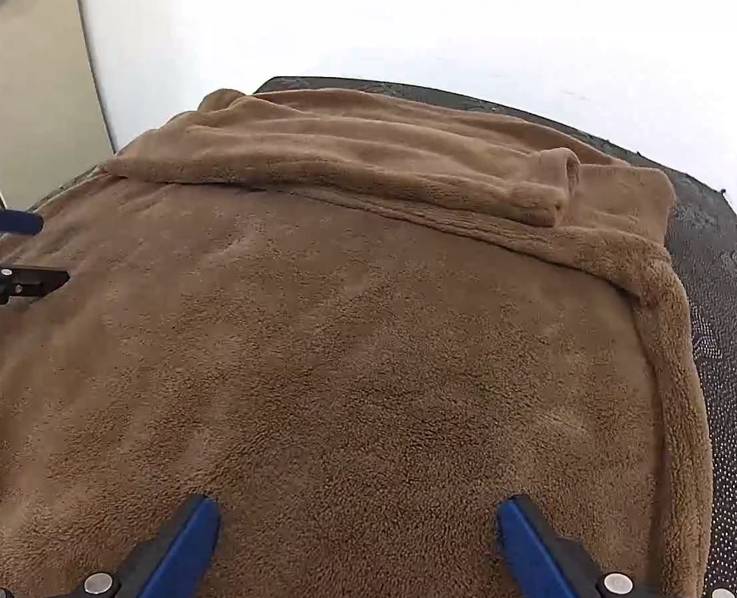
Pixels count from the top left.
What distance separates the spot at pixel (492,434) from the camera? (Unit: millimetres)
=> Approx. 123 millimetres.
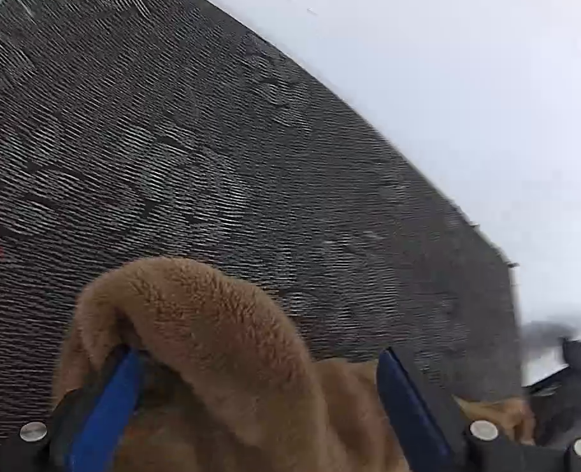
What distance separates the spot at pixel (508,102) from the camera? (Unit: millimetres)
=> Approx. 333 millimetres.
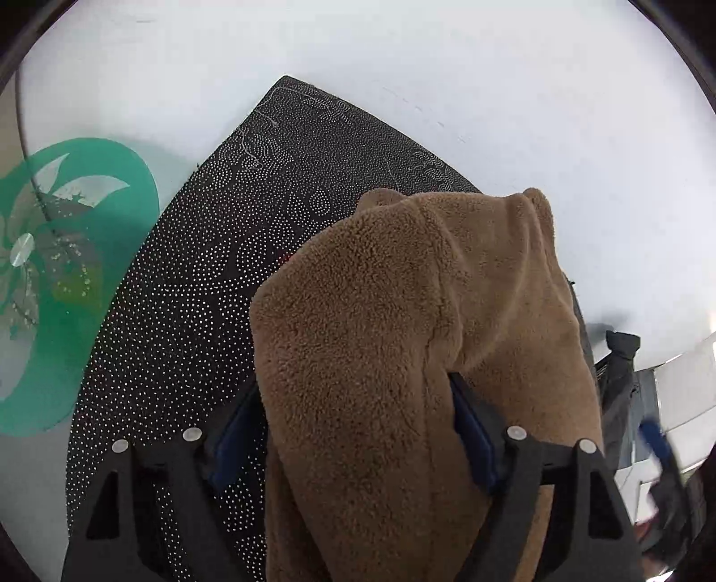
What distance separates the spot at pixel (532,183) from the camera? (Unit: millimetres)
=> Approx. 345 millimetres.
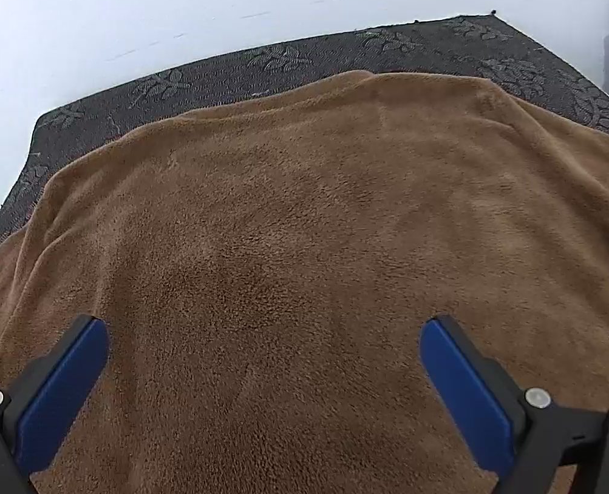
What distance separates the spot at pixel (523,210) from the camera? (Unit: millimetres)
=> Approx. 224 millimetres.
